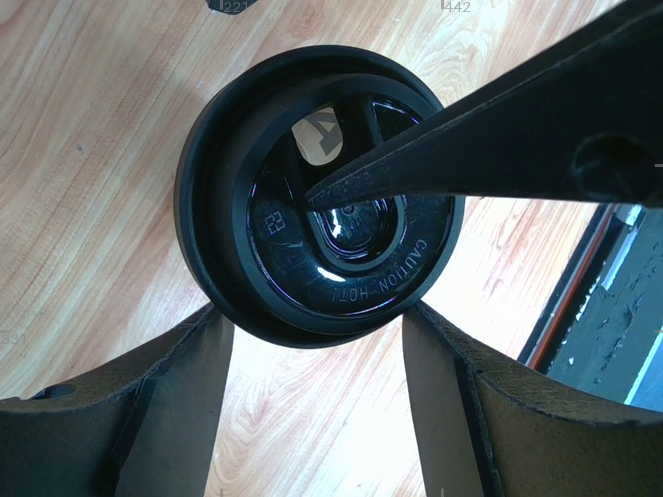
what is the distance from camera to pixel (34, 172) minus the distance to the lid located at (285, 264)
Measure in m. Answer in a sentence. The depth gap between the lid located at (285, 264) and the farther pixel (34, 172) is 0.058 m.
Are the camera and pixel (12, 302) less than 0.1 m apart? No
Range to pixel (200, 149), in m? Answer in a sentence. Pixel (200, 149) lies at roughly 0.113 m from the camera.
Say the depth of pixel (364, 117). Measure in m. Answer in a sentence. From where the picture was taken, pixel (364, 117) is about 0.116 m away.
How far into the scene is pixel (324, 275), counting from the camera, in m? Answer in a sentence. The distance from the camera to pixel (324, 275) comes out to 0.118 m.
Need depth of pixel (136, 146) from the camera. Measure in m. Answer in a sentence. Measured from the camera, pixel (136, 146) is 0.189 m away.
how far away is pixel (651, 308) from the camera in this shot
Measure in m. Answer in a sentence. The camera sees pixel (651, 308) at a depth of 0.404 m.
